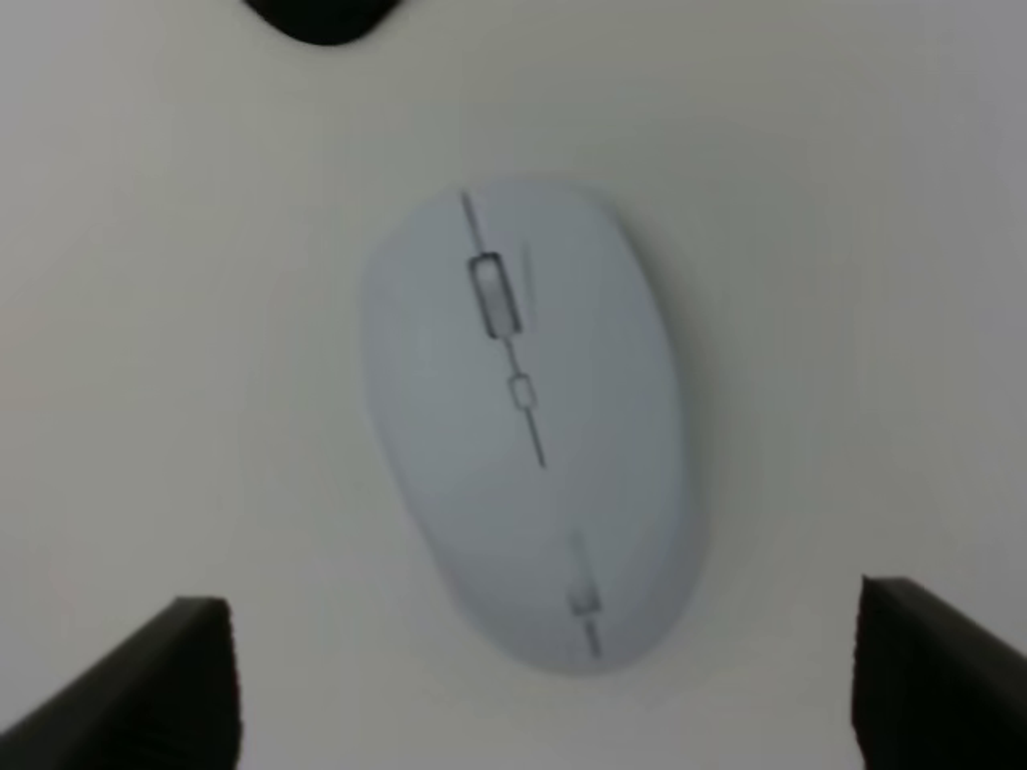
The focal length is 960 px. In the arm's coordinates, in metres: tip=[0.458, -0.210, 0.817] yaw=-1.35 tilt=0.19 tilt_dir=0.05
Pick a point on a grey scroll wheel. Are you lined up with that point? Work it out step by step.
Grey scroll wheel: pixel (490, 299)
Where the gripper would land: (522, 477)
Gap right in the picture ≈ -0.006 m
Gap up in the picture ≈ 0.034 m
Picture right, in the arm's axes = (cos(yaw), sin(yaw)) = (cos(-1.35), sin(-1.35)) = (0.219, -0.976)
Picture up, in the arm's axes = (-sin(yaw), cos(yaw)) = (0.976, 0.219)
Move = gap right × picture right + gap up × picture up = -0.006 × (0.219, -0.976) + 0.034 × (0.976, 0.219) = (0.032, 0.013) m
Target = tip + move = (0.458, -0.210) + (0.032, 0.013) = (0.490, -0.197) m
Distance to move = √(0.032² + 0.013²) = 0.035 m
Lined up (within 0.02 m)? 0.035 ≥ 0.02, so no
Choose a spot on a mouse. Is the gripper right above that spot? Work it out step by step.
Mouse: pixel (523, 424)
Where the gripper would land: (522, 477)
Gap right in the picture ≈ 0.000 m
Gap up in the picture ≈ 0.010 m
Picture right, in the arm's axes = (cos(yaw), sin(yaw)) = (cos(-1.35), sin(-1.35)) = (0.219, -0.976)
Picture up, in the arm's axes = (-sin(yaw), cos(yaw)) = (0.976, 0.219)
Move = gap right × picture right + gap up × picture up = 0.000 × (0.219, -0.976) + 0.010 × (0.976, 0.219) = (0.010, 0.002) m
Target = tip + move = (0.458, -0.210) + (0.010, 0.002) = (0.468, -0.208) m
Distance to move = √(0.010² + 0.002²) = 0.010 m
Lined up (within 0.02 m)? 0.010 < 0.02, so yes
